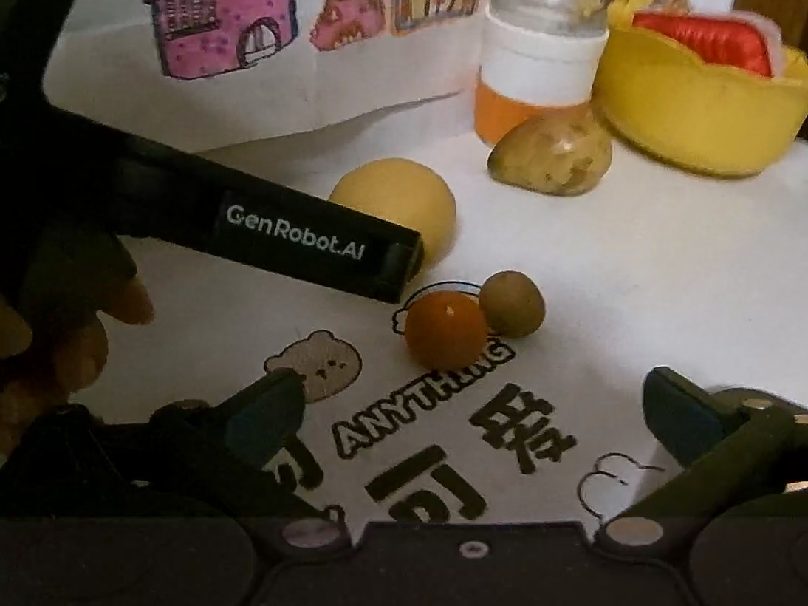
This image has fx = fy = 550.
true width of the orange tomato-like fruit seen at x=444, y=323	0.03 metres
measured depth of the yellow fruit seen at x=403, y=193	0.23 metres
